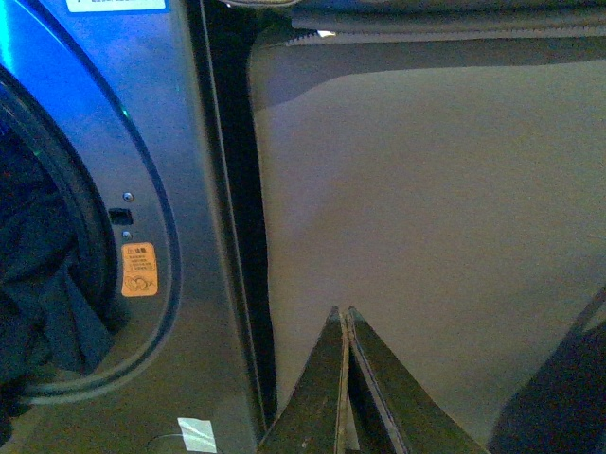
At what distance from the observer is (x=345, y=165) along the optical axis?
0.285 m

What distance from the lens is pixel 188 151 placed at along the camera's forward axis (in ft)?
0.894

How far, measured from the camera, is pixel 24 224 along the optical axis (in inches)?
13.39

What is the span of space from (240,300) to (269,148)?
6.03 inches

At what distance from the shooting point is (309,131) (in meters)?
0.275

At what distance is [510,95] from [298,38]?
0.478 ft

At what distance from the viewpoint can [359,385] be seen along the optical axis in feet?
0.253

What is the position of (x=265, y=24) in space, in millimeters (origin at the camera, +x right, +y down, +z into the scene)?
(-27, -150, 270)

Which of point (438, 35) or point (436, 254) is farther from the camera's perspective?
point (436, 254)

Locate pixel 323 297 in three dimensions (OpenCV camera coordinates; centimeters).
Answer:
(1.9, 6.3, 36.2)

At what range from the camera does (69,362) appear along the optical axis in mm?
384

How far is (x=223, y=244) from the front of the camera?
1.049 ft

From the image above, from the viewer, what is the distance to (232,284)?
344 mm

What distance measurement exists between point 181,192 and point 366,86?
15.8 centimetres

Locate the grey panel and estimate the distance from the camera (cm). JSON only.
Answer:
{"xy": [426, 207], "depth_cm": 29.8}

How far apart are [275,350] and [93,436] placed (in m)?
0.366

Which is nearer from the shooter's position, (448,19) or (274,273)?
(448,19)

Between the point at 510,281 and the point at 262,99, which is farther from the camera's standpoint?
the point at 510,281
